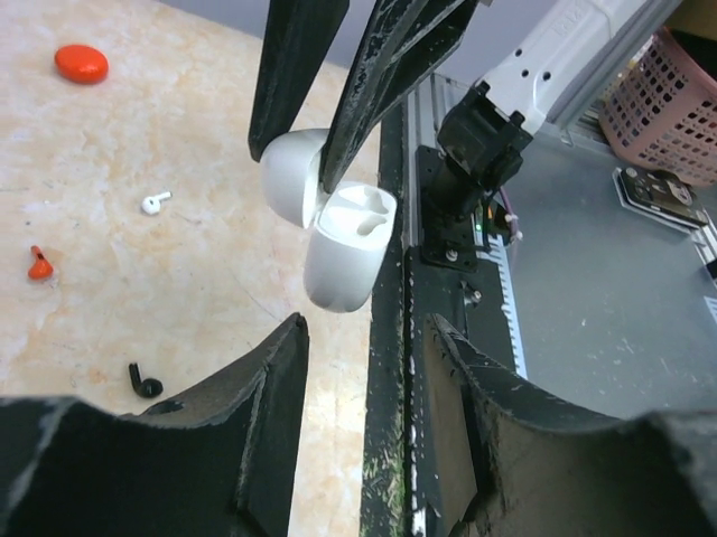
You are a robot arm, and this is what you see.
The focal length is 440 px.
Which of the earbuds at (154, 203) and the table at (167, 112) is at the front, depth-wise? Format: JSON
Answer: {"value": "earbuds"}
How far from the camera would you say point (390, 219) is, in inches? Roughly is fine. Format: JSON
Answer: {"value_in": 5}
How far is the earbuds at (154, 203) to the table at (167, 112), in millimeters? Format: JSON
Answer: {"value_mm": 141}
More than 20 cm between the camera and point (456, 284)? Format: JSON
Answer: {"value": true}
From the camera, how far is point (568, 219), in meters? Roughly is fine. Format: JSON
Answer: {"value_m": 0.63}
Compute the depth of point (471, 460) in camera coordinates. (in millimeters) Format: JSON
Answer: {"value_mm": 85}
